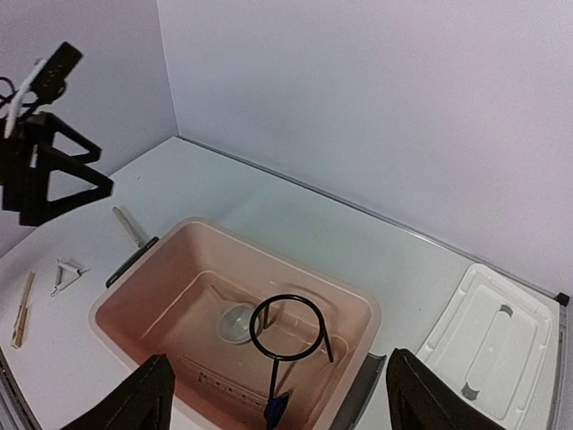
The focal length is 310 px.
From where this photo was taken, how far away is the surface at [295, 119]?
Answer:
Looking through the camera, the surface at [295, 119] is about 63.6 centimetres away.
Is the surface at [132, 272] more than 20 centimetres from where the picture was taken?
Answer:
Yep.
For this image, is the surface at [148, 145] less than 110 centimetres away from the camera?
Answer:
Yep.
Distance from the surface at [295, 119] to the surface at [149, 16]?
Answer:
Between the surface at [149, 16] and the surface at [295, 119], the distance is 50.1 centimetres.
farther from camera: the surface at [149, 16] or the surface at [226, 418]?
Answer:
Between the surface at [149, 16] and the surface at [226, 418], the greater distance from the camera belongs to the surface at [149, 16].
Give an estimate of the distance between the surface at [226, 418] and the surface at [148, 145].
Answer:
Going straight from the surface at [226, 418] to the surface at [148, 145] covers 76.8 centimetres.
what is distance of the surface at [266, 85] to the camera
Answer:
The camera sees the surface at [266, 85] at a depth of 62.5 centimetres.
